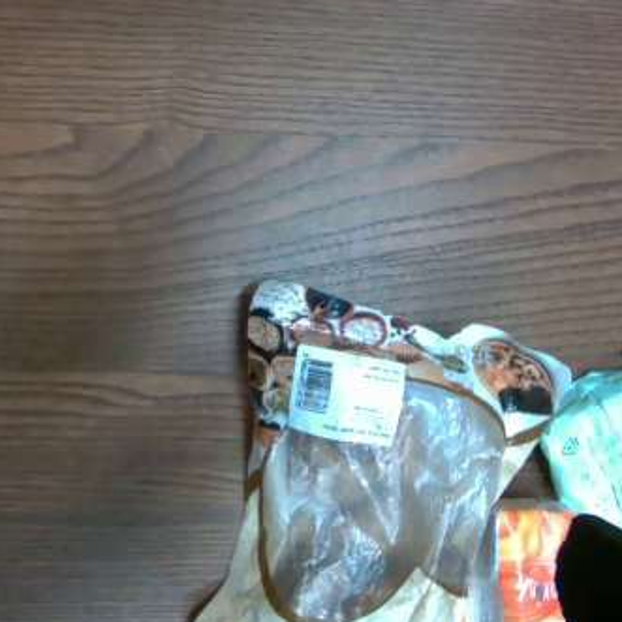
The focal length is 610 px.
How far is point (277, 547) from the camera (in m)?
0.295
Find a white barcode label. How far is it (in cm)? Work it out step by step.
Position in the image: (348, 386)
Endpoints: (294, 386), (401, 407)
Size in the image = √((401 - 294)² + (407 - 386)²) = 109 px
True size ≈ 4.8 cm
Distance from the camera = focal length · true size / size in the image = 610 · 4.8 / 109 = 26.9 cm
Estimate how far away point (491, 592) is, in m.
0.271
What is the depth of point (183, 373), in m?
0.310
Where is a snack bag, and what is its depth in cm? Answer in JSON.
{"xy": [389, 404], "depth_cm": 27.0}
